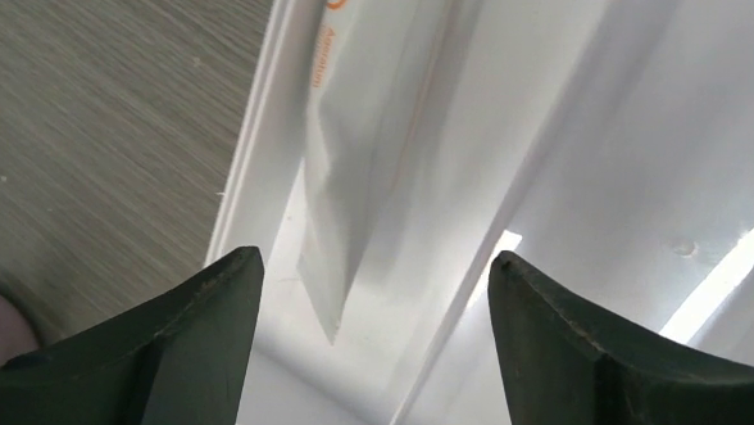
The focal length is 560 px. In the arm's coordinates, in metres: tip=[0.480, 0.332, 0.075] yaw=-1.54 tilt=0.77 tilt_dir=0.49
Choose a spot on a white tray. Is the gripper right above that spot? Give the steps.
White tray: pixel (681, 104)
Going straight down, the gripper lands at: (431, 218)
Gap right in the image: about 0.075 m
Gap up in the image: about 0.041 m
Image right, in the arm's axes = (cos(yaw), sin(yaw)) = (cos(-1.54), sin(-1.54)) = (0.031, -1.000)
Image up, in the arm's axes = (-sin(yaw), cos(yaw)) = (1.000, 0.031)
Move = gap right * image right + gap up * image up = 0.075 * (0.031, -1.000) + 0.041 * (1.000, 0.031) = (0.043, -0.074) m
Target = tip + move = (0.480, 0.332) + (0.043, -0.074) = (0.523, 0.258) m
Length of the move = sqrt(0.043^2 + (-0.074)^2) = 0.086 m
Lined up (within 0.02 m)? 0.086 >= 0.02, so no
